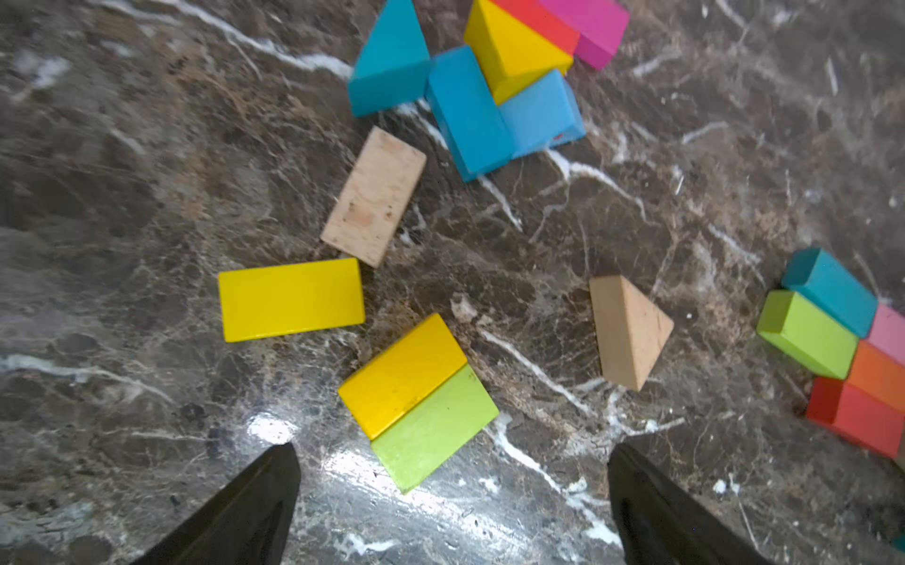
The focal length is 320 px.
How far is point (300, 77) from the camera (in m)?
0.165
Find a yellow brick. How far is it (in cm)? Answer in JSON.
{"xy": [516, 55], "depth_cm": 15.7}
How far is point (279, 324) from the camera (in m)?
0.145
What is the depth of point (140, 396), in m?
0.146
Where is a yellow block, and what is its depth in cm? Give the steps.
Pixel: (290, 299)
Endpoints: (288, 265), (295, 332)
Apparent span = sqrt((295 - 288)**2 + (332 - 265)**2) = 67 px
Actual span ~ 2.9 cm
Distance = focal length * actual span / apparent span = 320 * 2.9 / 67 = 13.9 cm
